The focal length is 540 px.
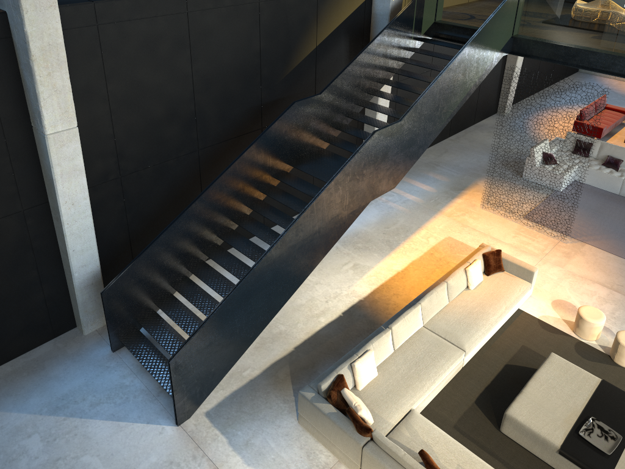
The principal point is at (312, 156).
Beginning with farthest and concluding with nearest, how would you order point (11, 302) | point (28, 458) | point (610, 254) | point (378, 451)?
point (610, 254) → point (11, 302) → point (28, 458) → point (378, 451)

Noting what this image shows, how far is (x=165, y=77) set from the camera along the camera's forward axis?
8.09m

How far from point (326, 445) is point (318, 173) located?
4.11 meters

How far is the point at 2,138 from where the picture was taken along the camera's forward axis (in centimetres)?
671

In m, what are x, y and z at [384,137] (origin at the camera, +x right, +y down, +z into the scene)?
(1.09, -0.28, 8.16)

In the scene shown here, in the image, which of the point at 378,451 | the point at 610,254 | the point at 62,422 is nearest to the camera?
the point at 378,451

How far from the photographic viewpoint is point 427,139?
9154mm

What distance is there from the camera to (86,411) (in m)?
7.04

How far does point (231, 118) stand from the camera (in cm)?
929

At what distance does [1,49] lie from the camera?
6379 millimetres

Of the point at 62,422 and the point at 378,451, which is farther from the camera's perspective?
the point at 62,422

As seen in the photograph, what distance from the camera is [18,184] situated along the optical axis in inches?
276

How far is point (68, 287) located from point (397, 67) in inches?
282

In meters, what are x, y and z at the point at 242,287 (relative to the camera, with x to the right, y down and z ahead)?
(-0.90, 1.69, 6.89)

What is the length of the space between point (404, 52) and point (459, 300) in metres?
5.00

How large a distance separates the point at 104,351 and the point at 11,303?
58.1 inches

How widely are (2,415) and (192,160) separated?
4.36m

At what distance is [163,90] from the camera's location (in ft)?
26.7

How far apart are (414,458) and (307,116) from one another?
213 inches

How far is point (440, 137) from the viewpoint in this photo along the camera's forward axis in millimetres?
15063

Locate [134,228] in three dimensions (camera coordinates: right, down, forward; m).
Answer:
(-2.85, 1.15, 8.58)

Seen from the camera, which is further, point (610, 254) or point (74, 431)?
point (610, 254)
